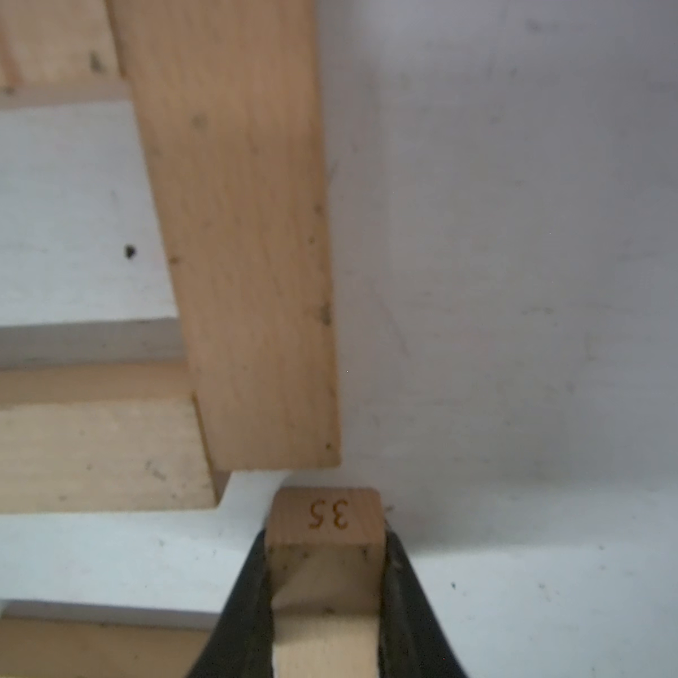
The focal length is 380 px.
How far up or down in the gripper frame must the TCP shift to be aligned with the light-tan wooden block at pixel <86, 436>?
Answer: 4.4 cm up
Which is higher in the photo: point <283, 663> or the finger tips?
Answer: the finger tips
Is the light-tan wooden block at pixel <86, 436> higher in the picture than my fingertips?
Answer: yes
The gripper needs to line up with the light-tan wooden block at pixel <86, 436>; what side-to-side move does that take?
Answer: 4.2 cm left
